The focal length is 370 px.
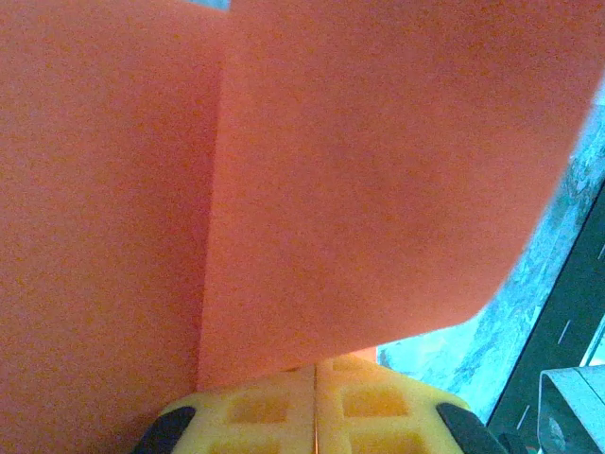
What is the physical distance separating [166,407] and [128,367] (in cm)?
1.2

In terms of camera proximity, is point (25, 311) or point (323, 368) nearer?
point (25, 311)

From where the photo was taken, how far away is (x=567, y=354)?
307 millimetres

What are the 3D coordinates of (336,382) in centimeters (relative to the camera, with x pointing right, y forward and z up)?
(0.6, 7.1, -3.0)

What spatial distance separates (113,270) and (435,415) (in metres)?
0.05

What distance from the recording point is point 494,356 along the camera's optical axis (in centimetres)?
25.2

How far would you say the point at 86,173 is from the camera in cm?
4.5

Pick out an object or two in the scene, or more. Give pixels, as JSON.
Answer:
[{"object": "paper", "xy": [359, 180]}]

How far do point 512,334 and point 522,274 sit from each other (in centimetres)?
7.1

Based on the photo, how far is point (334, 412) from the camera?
6.1 centimetres

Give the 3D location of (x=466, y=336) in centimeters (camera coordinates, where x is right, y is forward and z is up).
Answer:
(8.1, 18.7, -5.5)

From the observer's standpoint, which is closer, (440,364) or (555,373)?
(555,373)

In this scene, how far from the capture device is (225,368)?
71 millimetres

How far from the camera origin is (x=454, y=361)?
18.7 cm

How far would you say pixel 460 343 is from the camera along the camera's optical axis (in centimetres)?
18.5

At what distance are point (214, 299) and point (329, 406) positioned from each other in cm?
2.7

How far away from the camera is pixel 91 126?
44mm

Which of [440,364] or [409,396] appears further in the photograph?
[440,364]
